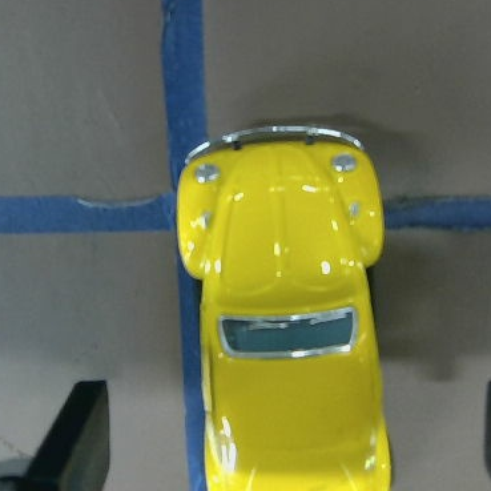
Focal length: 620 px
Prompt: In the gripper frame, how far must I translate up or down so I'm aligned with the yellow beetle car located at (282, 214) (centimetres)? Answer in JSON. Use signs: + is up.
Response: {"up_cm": 5.1}

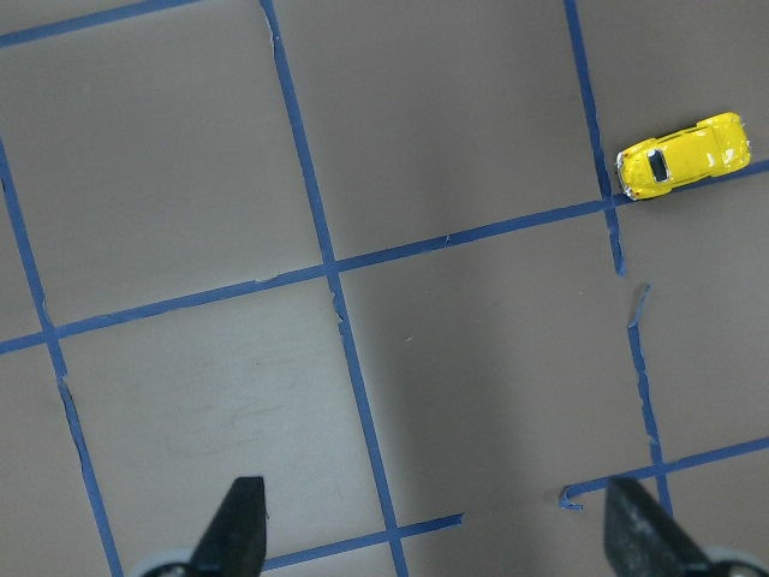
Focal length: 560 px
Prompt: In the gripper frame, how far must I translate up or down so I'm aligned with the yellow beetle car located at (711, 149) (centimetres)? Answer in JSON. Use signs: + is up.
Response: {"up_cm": 13.6}

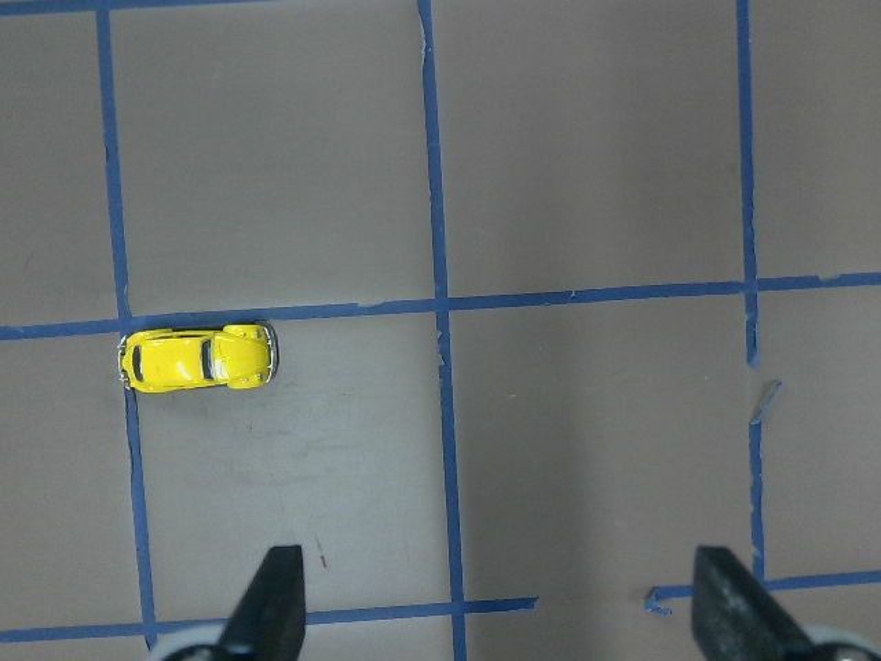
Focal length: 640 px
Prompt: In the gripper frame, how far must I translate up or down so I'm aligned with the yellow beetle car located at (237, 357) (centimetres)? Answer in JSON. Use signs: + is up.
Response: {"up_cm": 0.6}

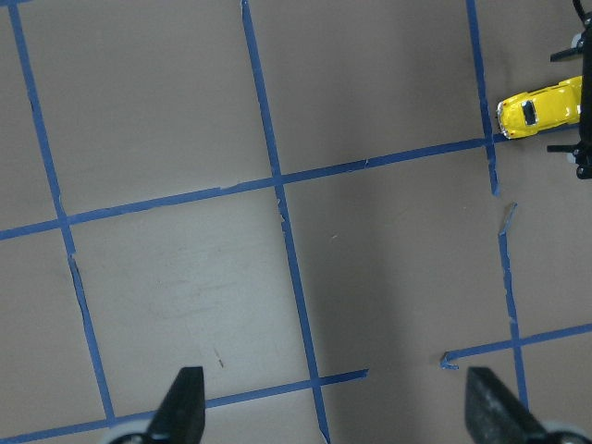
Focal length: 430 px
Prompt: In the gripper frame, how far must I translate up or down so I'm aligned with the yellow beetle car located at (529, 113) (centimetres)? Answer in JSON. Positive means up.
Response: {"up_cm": 14.0}

